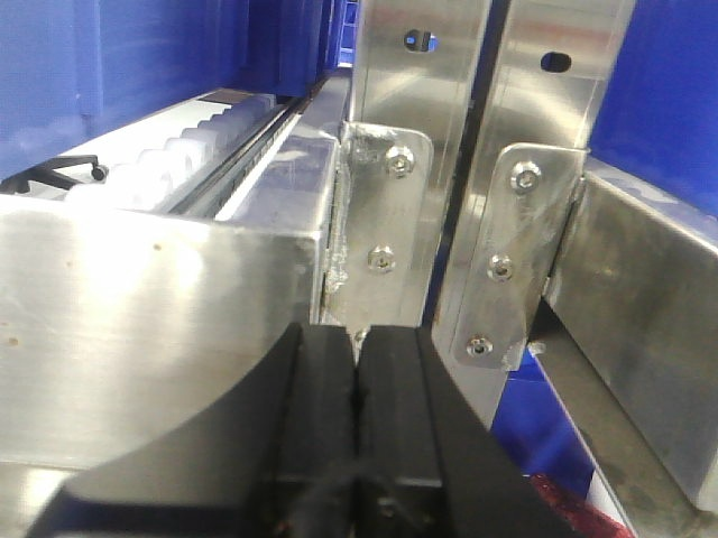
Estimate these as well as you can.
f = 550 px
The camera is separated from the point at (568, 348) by 0.291 meters.
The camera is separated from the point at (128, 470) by 0.059 meters.
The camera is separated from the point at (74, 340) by 0.124 meters.
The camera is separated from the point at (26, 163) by 0.223 meters.
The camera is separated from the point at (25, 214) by 0.113 meters.
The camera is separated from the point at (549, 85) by 0.232 meters.
